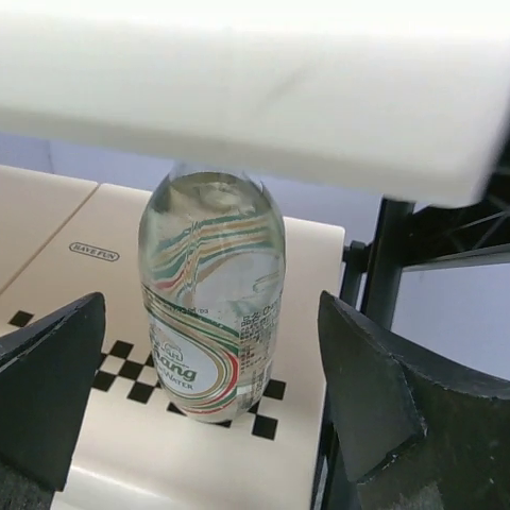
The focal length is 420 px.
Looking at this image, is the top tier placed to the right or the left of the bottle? right
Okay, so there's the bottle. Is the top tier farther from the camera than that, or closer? closer
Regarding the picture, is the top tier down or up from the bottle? up
